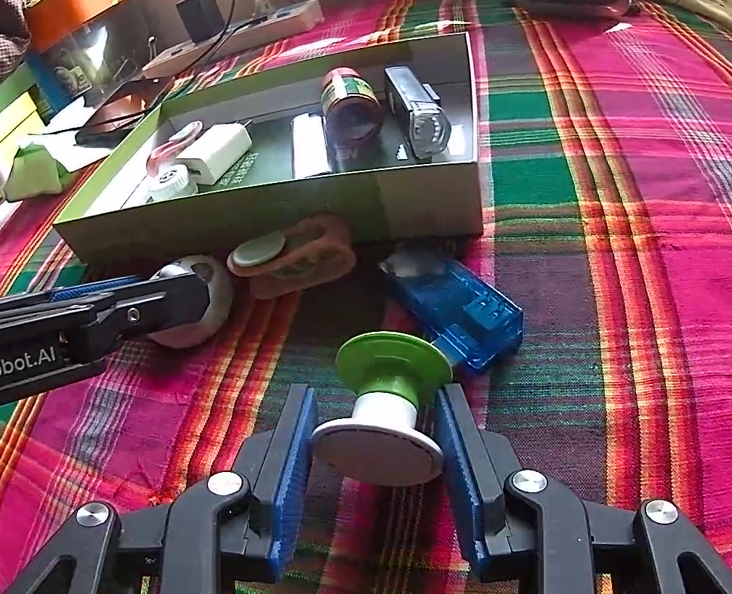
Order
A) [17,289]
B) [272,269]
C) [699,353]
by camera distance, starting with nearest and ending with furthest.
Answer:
[699,353]
[272,269]
[17,289]

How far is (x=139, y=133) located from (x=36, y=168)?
0.15 meters

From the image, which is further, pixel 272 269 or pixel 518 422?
pixel 272 269

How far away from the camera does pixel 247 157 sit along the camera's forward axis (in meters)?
0.26

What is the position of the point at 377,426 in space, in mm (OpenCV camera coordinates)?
(3, 29, 96)

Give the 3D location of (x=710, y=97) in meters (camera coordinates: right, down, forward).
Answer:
(0.218, -0.124, 0.199)

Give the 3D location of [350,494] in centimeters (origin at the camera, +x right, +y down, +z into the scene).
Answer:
(-0.5, 5.8, 12.2)

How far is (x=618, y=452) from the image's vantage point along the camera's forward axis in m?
0.11

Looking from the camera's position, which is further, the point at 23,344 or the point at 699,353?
the point at 699,353

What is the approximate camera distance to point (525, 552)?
0.07 m

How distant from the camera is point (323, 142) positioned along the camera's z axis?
23.0 centimetres

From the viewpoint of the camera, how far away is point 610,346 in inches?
5.05

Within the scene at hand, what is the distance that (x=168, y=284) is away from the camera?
0.496ft

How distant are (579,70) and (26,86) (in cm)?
73.3

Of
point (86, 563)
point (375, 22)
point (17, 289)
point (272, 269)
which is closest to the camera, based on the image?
point (86, 563)

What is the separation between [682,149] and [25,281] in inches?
17.05

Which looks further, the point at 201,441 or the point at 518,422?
the point at 201,441

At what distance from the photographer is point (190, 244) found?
20.8 centimetres

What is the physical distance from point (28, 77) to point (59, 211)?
39.9cm

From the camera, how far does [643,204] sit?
16.0cm

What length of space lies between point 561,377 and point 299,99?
0.25 m

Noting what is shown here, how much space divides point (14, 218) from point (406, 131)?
16.86 inches

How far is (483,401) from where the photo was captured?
130 mm
